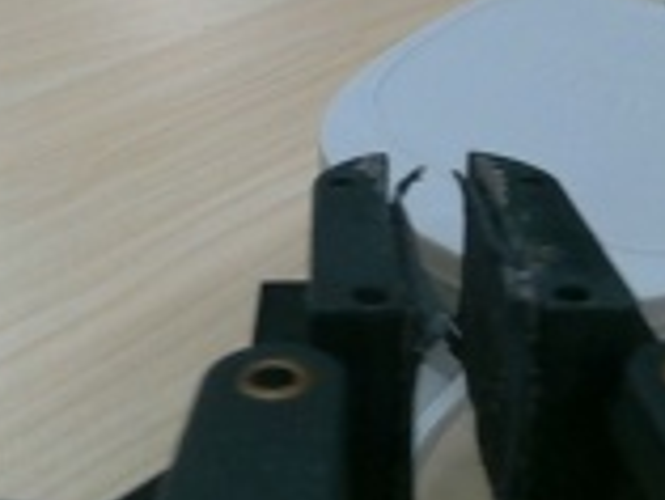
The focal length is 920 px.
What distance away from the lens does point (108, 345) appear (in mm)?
270

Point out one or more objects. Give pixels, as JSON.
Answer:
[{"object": "white lid", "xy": [603, 112]}]

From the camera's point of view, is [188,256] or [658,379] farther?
[188,256]

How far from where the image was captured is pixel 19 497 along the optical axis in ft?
0.765

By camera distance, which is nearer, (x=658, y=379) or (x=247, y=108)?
(x=658, y=379)

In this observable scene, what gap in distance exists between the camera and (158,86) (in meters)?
0.373

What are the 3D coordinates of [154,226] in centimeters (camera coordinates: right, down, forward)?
(-5.9, -0.8, 30.9)

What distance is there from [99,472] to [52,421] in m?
0.022

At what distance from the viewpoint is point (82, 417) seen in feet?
0.824

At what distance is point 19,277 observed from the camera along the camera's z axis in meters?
0.291

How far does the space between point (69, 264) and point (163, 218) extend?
34 mm

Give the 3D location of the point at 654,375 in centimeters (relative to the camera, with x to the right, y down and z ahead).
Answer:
(2.5, 1.0, 7.3)

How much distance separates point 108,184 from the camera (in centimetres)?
32.6

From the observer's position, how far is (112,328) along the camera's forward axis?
27.5 centimetres

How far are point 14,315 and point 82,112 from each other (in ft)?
0.356

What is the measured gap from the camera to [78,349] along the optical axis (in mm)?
268
